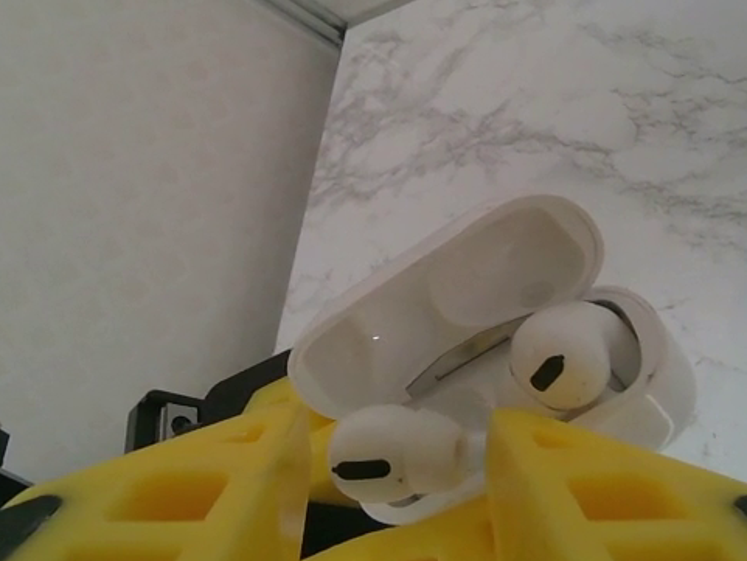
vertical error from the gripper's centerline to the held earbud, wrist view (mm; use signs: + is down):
5
